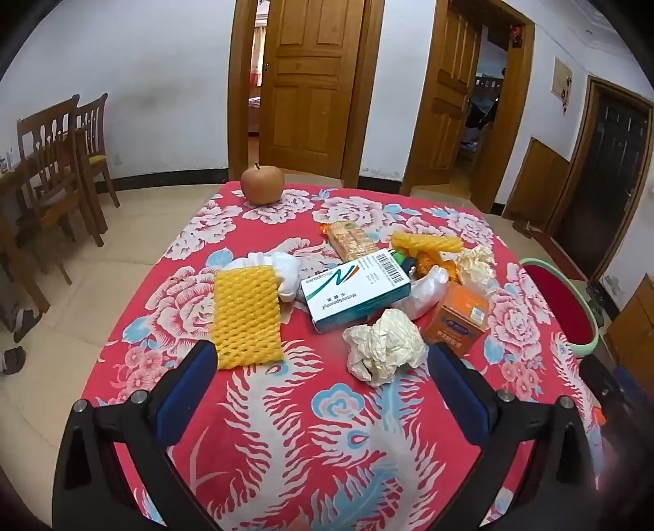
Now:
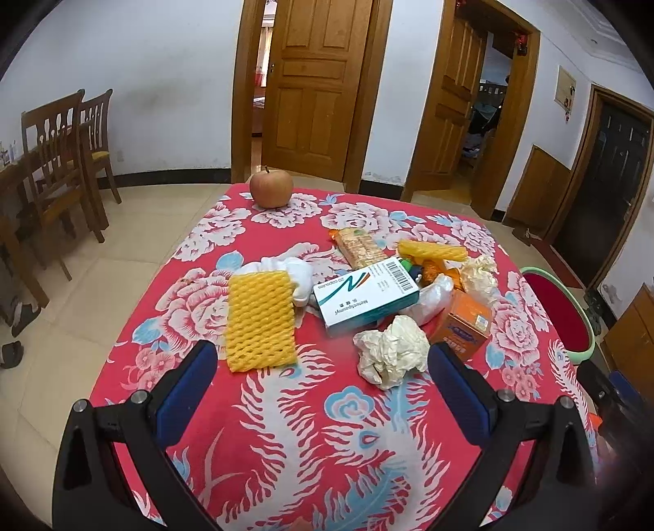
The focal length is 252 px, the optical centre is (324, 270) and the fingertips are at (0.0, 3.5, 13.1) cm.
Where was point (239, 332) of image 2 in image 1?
[224, 328]
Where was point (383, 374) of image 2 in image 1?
[372, 370]
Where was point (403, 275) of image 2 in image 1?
[393, 267]
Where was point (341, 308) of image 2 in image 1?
[329, 302]
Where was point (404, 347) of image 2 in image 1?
[394, 342]
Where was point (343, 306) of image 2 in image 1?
[331, 300]
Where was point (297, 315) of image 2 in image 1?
[285, 310]
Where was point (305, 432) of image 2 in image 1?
[292, 431]
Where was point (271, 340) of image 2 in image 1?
[256, 337]
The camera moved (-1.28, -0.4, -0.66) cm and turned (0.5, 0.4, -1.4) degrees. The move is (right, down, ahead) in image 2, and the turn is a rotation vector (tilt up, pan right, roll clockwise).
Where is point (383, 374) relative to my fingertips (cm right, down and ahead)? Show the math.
In image 1: (372, 370)
Lens distortion: too large to triangulate
Depth by eye ≈ 17.9 cm
Right of the camera ≈ 4.6 cm
Down from the camera ≈ 8.1 cm
From the fingertips = (right, down, depth) − fingertips = (4.6, 8.1, 17.9) − (0.0, 3.5, 13.1) = (4.6, 4.6, 4.8) cm
Would the fingertips close on that exact spot? no
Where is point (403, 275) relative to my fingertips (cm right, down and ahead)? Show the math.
In image 1: (393, 267)
Lens distortion: small
Corrected for the turn = (393, 267) rotated by (-0.5, -0.4, 1.4) degrees = (391, 271)
Parallax in x = 391 − 403 = -12 px
Pixels from centre = 391 − 324 = 67 px
Depth = (focal length × move right − pixels from centre × move ahead) / parallax = (252 × (-1.28) − 67 × (-0.66)) / (-12) = (-322.56 − (-44.22)) / (-12) = -278.34 / (-12) = 23.2 cm
Right of the camera ≈ 7.6 cm
Down from the camera ≈ 0.5 cm
From the fingertips = (right, down, depth) − fingertips = (7.6, 0.5, 23.2) − (0.0, 3.5, 13.1) = (7.6, -3.0, 10.1) cm
Would the fingertips close on that exact spot? no
